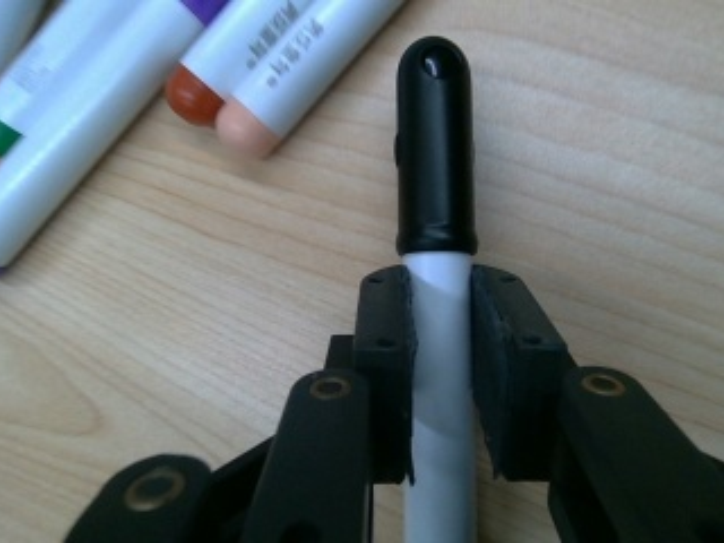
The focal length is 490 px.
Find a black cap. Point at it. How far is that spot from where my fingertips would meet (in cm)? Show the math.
Where the fingertips would meet: pixel (436, 300), depth ≈ 11.2 cm
Black cap: pixel (435, 136), depth ≈ 8.7 cm
Forward = object depth - fingertip depth = 8.7 - 11.2 = -2.5 cm
Right of the fingertips ≈ -0.2 cm
Down from the fingertips ≈ -3.0 cm
Straight-line distance = sqrt(forward^2 + right^2 + down^2) = sqrt((-2.5)^2 + (-0.2)^2 + (-3.0)^2) = 3.9 cm
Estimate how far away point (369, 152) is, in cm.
12.3
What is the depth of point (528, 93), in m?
0.120
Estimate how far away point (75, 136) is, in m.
0.119
